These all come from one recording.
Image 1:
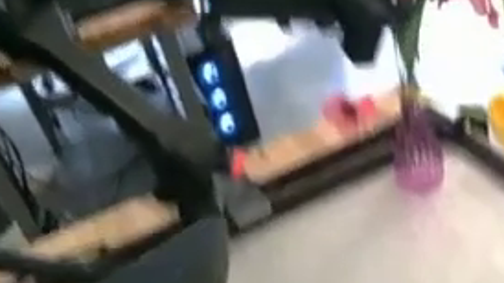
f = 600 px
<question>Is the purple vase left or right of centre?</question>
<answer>right</answer>
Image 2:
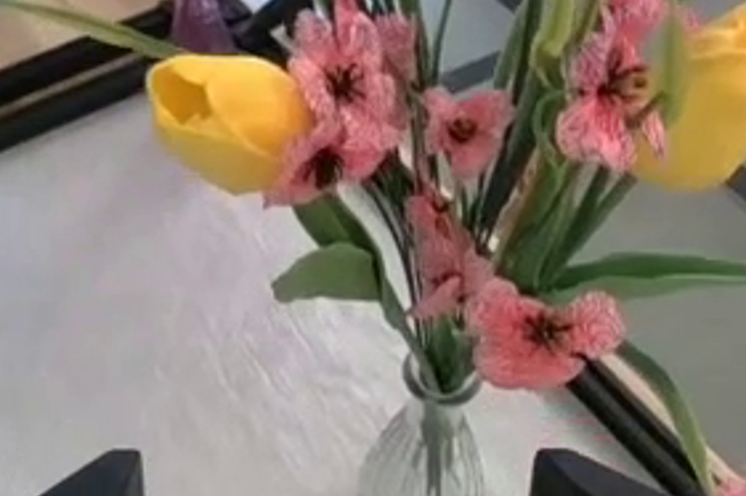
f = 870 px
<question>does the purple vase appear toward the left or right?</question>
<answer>left</answer>
